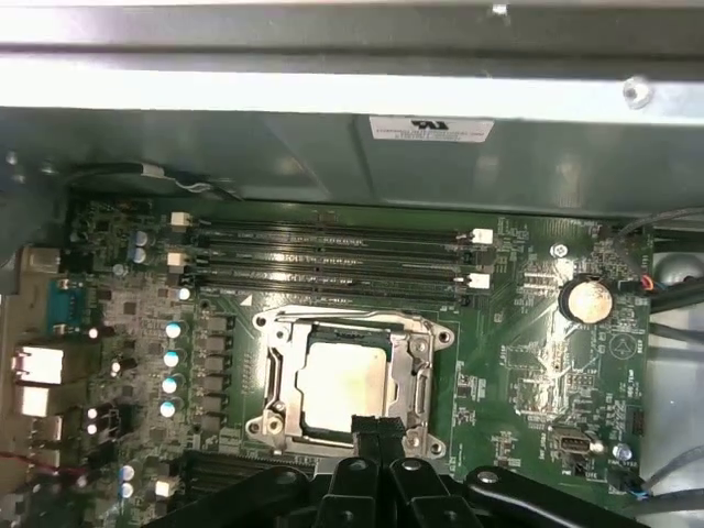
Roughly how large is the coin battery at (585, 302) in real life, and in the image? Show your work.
Physical span ≈ 2.3 cm
Edges: (585, 276), (585, 325)
Apparent span = 325 − 276 = 49 px
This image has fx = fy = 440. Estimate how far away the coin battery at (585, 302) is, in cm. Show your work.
Distance = focal length × physical span / apparent span = 440 × 2.3 / 49 = 20.7 cm
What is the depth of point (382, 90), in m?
0.075
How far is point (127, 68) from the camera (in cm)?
7.9
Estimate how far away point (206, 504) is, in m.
0.094
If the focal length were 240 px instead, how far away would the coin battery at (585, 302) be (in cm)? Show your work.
Distance = focal length × physical span / apparent span = 240 × 2.3 / 49 = 11.3 cm
